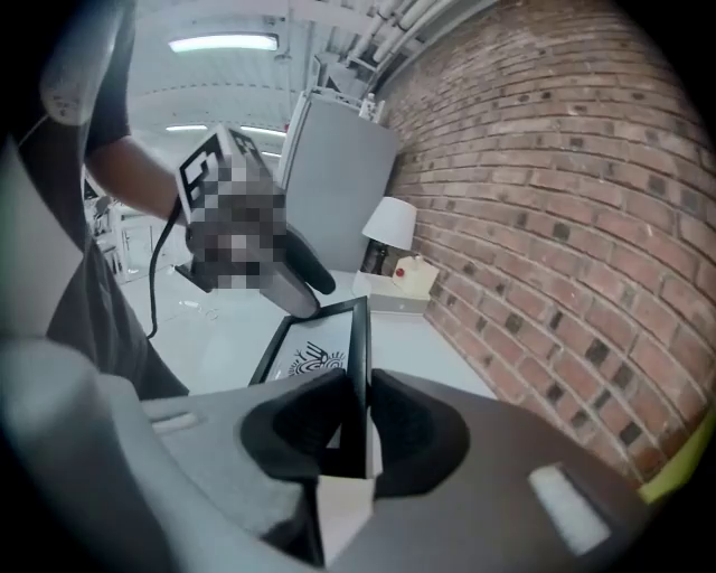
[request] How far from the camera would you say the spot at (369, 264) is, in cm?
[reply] About 95.6 cm
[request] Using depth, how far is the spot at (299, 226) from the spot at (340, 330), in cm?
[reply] About 76.3 cm
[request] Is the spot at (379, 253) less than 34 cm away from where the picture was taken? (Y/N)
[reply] N
